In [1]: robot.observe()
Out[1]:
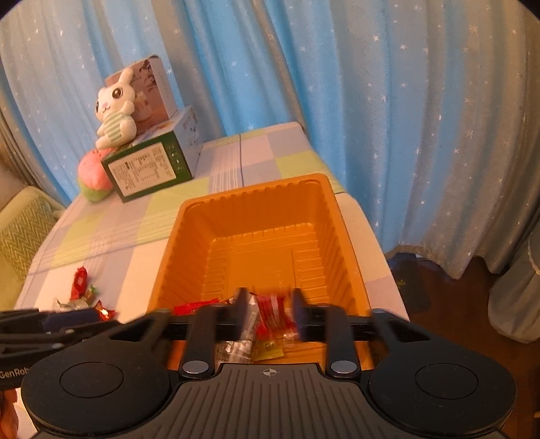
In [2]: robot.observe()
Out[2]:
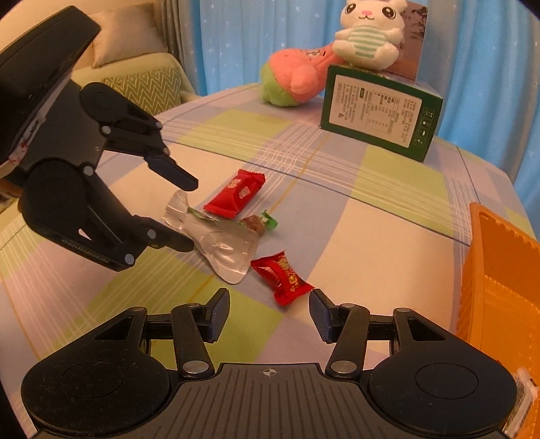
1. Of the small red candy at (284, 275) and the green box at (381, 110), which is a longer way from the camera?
green box
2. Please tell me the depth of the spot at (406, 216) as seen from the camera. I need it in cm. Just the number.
28.1
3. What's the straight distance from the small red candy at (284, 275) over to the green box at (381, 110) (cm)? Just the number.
34.3
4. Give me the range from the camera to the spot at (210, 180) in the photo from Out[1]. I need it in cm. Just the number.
53.3
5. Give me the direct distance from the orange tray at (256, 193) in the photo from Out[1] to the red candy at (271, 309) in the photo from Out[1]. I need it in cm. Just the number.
24.0
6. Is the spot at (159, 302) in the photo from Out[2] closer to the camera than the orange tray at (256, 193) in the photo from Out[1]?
Yes.
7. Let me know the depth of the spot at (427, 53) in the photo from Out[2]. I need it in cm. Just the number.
41.9
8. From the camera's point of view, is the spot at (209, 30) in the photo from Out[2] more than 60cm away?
Yes.
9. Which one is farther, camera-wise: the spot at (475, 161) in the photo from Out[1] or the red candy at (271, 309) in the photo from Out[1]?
spot at (475, 161) in the photo from Out[1]
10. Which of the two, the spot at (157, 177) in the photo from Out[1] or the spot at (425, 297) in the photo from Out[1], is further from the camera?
spot at (425, 297) in the photo from Out[1]
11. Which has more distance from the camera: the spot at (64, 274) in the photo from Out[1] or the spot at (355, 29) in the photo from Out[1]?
spot at (355, 29) in the photo from Out[1]
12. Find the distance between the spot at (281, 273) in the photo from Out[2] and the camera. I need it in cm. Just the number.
20.2
